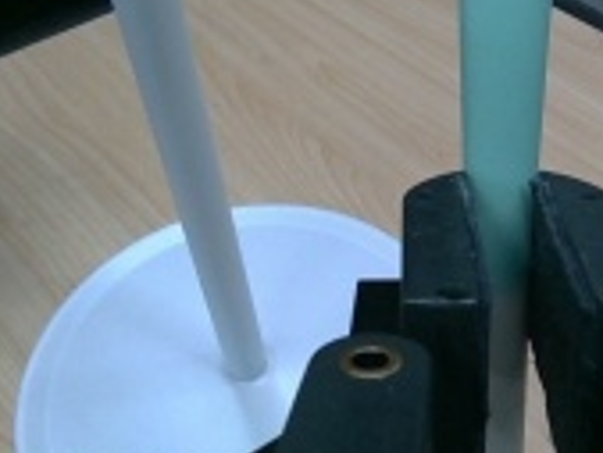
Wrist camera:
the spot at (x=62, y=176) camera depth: 20in
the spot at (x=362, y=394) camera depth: 3in
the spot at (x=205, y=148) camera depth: 11in
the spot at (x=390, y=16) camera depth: 23in
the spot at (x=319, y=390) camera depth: 3in
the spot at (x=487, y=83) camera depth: 3in
